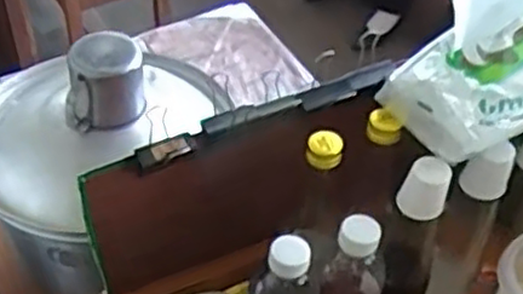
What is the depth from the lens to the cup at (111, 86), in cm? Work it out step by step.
Edge pixels: (106, 30), (106, 130)
Physical span across the line of sight: about 11.0 cm
Apparent span = 130 - 30 = 100 px
Focal length: about 730 px
Depth = focal length * physical span / apparent span = 730 * 11.0 / 100 = 80.3 cm
